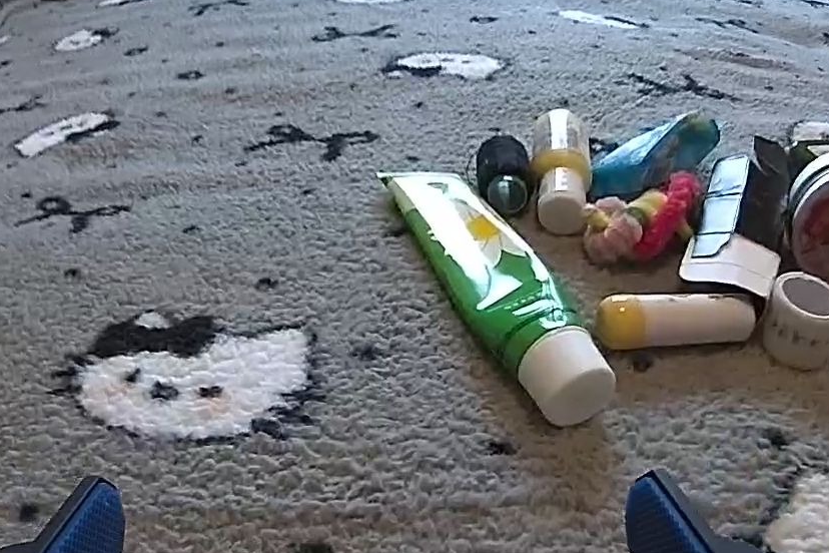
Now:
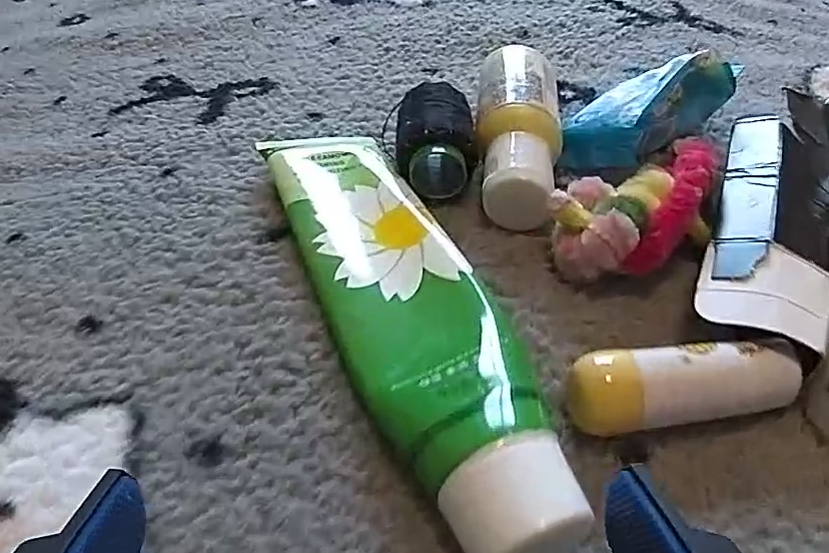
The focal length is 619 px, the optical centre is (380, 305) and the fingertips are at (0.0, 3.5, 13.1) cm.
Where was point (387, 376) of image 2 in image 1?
[480, 305]
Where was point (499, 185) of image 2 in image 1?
[548, 202]
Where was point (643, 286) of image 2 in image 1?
[648, 268]
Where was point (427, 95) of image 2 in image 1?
[497, 143]
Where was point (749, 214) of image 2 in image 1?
[720, 218]
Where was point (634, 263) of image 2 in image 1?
[640, 250]
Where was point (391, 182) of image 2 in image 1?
[475, 201]
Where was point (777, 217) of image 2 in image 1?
[739, 218]
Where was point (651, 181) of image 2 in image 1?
[651, 198]
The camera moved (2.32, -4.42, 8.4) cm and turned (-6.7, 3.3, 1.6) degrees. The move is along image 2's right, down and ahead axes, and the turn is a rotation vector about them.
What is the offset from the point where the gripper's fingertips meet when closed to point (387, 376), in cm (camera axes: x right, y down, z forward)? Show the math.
Match in image 1: (480, 305)
Lens distortion: small
With the camera's turn undone = (480, 305) rotated by (6.7, -3.3, -1.6) degrees = (443, 230)
Shift in y = 230 − 376 = -146 px
Pixels from centre = 230 − 305 = -75 px
Depth = (focal length × move down − pixels from centre × move ahead) / shift = (619 × (-4.42) − (-75) × 8.4) / (-146) = (-2735.98 − (-630)) / (-146) = -2105.98 / (-146) = 14.4 cm
Right of the camera = (x − centre x) × depth / focal length = (387 − 380) × 14.4 / 619 = 0.2 cm
Down from the camera = (y − centre y) × depth / focal length = (376 − 305) × 14.4 / 619 = 1.7 cm
From the fingertips = (right, down, depth) − fingertips = (0.2, 1.7, 14.4) − (0.0, 3.5, 13.1) = (0.2, -1.8, 1.3) cm
Between the fingers? no
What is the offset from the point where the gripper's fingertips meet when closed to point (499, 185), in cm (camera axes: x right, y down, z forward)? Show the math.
Match in image 1: (548, 202)
Lens distortion: small
With the camera's turn undone = (548, 202) rotated by (6.7, -3.3, -1.6) degrees = (510, 123)
Shift in y = 123 − 185 = -62 px
Pixels from centre = 123 − 305 = -182 px
Depth = (focal length × move down − pixels from centre × move ahead) / shift = (619 × (-4.42) − (-182) × 8.4) / (-62) = (-2735.98 − (-1528.8)) / (-62) = -1207.18 / (-62) = 19.5 cm
Right of the camera = (x − centre x) × depth / focal length = (499 − 380) × 19.5 / 619 = 3.7 cm
Down from the camera = (y − centre y) × depth / focal length = (185 − 305) × 19.5 / 619 = -3.8 cm
From the fingertips = (right, down, depth) − fingertips = (3.7, -3.8, 19.5) − (0.0, 3.5, 13.1) = (3.7, -7.3, 6.4) cm
Between the fingers? no
